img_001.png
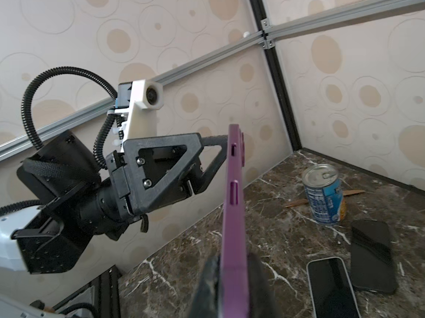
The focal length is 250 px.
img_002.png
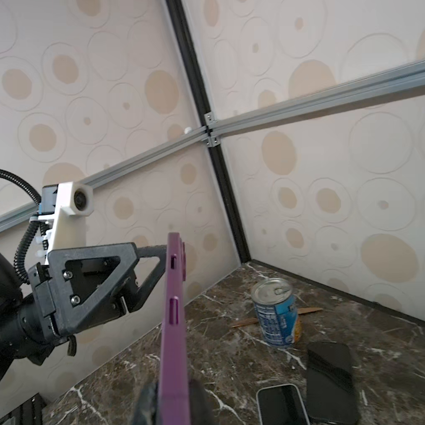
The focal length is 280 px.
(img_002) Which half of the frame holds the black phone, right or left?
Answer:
right
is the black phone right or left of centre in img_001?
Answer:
right
